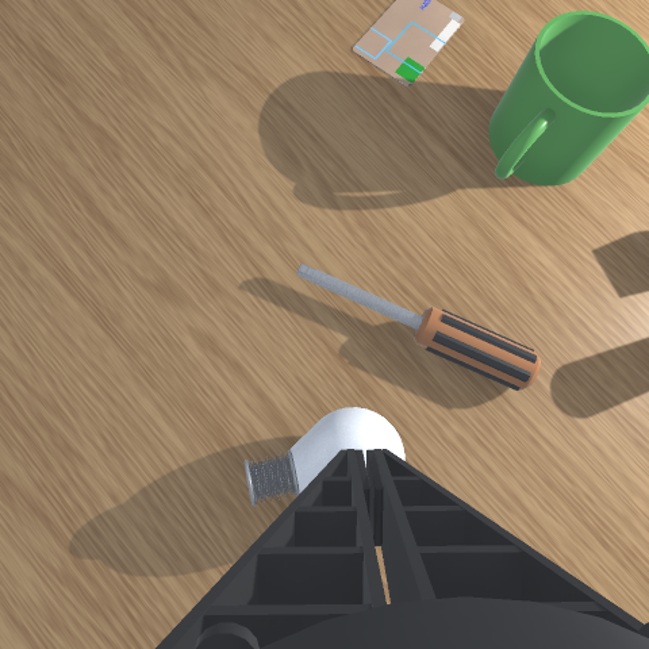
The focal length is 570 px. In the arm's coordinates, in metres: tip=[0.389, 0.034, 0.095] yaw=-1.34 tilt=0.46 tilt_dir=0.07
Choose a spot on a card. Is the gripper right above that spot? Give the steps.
Card: at (409, 38)
Where the gripper would land: (309, 490)
Offset right in the picture ≈ 0.077 m
Offset up in the picture ≈ 0.341 m
Picture right, in the arm's axes = (cos(yaw), sin(yaw)) = (cos(-1.34), sin(-1.34)) = (0.229, -0.973)
Picture up, in the arm's axes = (-sin(yaw), cos(yaw)) = (0.973, 0.229)
Move = offset right × picture right + offset up × picture up = 0.077 × (0.229, -0.973) + 0.341 × (0.973, 0.229) = (0.349, 0.003) m
Target = tip + move = (0.389, 0.034) + (0.349, 0.003) = (0.738, 0.037) m
Length of the move = √(0.349² + 0.003²) = 0.349 m
Lined up (within 0.02 m)? 0.349 ≥ 0.02, so no
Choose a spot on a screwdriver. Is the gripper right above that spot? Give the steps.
Screwdriver: at (448, 335)
Where the gripper would land: (309, 490)
Offset right in the picture ≈ 0.085 m
Offset up in the picture ≈ 0.092 m
Picture right, in the arm's axes = (cos(yaw), sin(yaw)) = (cos(-1.34), sin(-1.34)) = (0.229, -0.973)
Picture up, in the arm's axes = (-sin(yaw), cos(yaw)) = (0.973, 0.229)
Move = offset right × picture right + offset up × picture up = 0.085 × (0.229, -0.973) + 0.092 × (0.973, 0.229) = (0.109, -0.062) m
Target = tip + move = (0.389, 0.034) + (0.109, -0.062) = (0.498, -0.028) m
Length of the move = √(0.109² + (-0.062)²) = 0.125 m
Lined up (within 0.02 m)? 0.125 ≥ 0.02, so no
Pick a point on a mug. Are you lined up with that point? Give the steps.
Mug: at (587, 77)
Where the gripper would land: (309, 490)
Offset right in the picture ≈ 0.199 m
Offset up in the picture ≈ 0.287 m
Picture right, in the arm's axes = (cos(yaw), sin(yaw)) = (cos(-1.34), sin(-1.34)) = (0.229, -0.973)
Picture up, in the arm's axes = (-sin(yaw), cos(yaw)) = (0.973, 0.229)
Move = offset right × picture right + offset up × picture up = 0.199 × (0.229, -0.973) + 0.287 × (0.973, 0.229) = (0.325, -0.128) m
Target = tip + move = (0.389, 0.034) + (0.325, -0.128) = (0.714, -0.094) m
Length of the move = √(0.325² + (-0.128)²) = 0.349 m
Lined up (within 0.02 m)? 0.349 ≥ 0.02, so no
